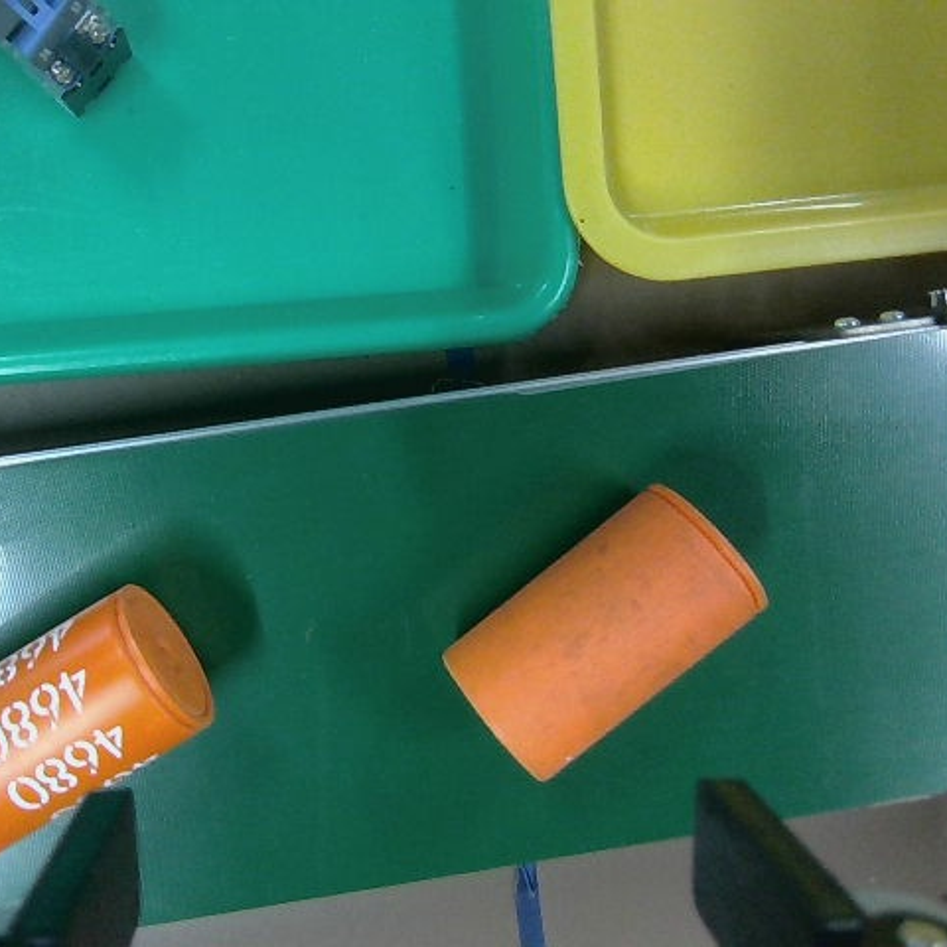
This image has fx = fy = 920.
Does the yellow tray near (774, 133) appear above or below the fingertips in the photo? Above.
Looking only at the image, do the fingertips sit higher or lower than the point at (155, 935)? Higher.
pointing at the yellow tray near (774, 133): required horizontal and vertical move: 14.5cm to the right, 16.2cm up.
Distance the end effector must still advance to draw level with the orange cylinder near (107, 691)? 8.1cm.
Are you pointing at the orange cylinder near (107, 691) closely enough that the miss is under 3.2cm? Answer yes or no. No.
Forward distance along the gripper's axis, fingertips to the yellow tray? 19.3cm.
